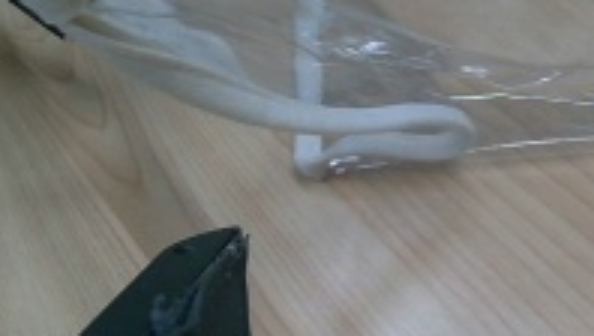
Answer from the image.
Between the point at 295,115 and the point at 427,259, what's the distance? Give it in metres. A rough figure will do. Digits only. 0.07
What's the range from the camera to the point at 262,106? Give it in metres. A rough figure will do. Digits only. 0.17
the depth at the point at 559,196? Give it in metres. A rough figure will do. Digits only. 0.22
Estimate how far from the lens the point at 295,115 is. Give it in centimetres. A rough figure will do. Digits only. 18
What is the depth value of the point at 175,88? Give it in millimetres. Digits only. 159
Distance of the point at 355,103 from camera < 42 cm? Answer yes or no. yes
